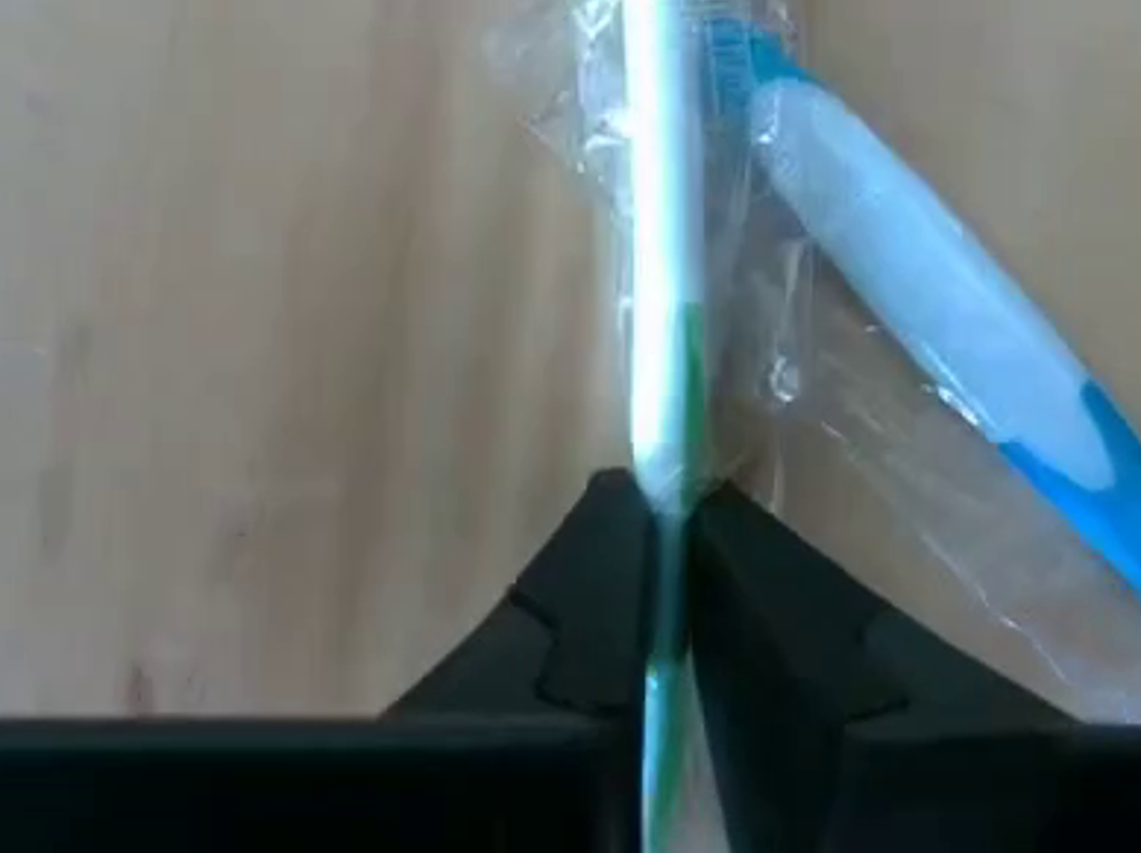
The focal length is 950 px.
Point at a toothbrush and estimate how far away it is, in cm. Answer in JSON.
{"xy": [925, 274], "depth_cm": 11.0}
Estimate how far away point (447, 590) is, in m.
0.107
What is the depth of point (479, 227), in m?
0.106
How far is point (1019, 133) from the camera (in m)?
0.116
